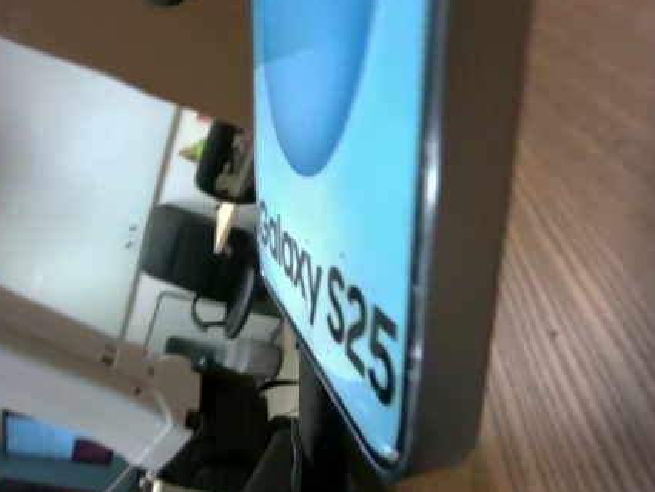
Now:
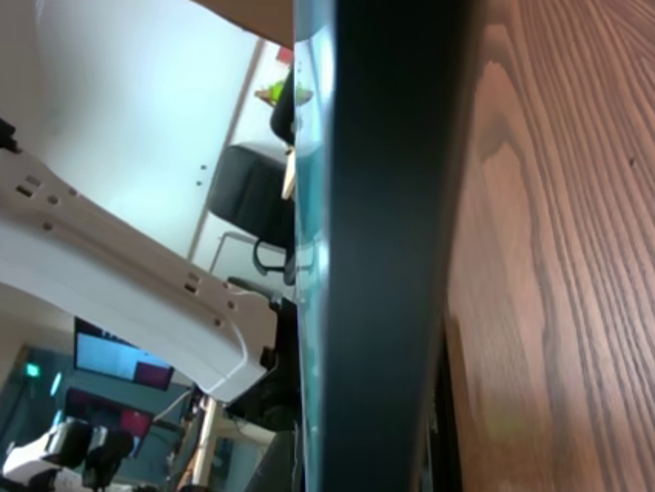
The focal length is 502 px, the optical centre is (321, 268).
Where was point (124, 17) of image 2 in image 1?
[37, 87]
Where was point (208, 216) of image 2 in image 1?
[142, 277]
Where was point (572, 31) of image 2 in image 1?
hidden
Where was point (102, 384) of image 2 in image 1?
[37, 469]
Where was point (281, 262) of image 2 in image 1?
[220, 317]
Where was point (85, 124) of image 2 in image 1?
[2, 195]
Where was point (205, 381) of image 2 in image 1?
[131, 452]
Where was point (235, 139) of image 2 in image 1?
[162, 198]
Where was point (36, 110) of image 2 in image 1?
out of view
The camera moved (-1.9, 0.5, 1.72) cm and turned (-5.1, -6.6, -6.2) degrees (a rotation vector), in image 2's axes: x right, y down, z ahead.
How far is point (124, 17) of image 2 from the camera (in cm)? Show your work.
In image 1: (37, 87)
Lens distortion: small
With the camera's turn undone = (37, 87) rotated by (5.1, 6.6, 6.2) degrees = (122, 20)
Parallax in y = 20 - 17 = 3 px, too small to triangulate
Estimated depth ≈ 267.6 cm
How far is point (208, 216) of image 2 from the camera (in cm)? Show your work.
In image 1: (142, 277)
Lens distortion: small
With the camera's turn undone = (142, 277) rotated by (5.1, 6.6, 6.2) degrees = (207, 217)
Parallax in x = 207 - 208 = -1 px, too small to triangulate
Estimated depth ≈ 333.0 cm
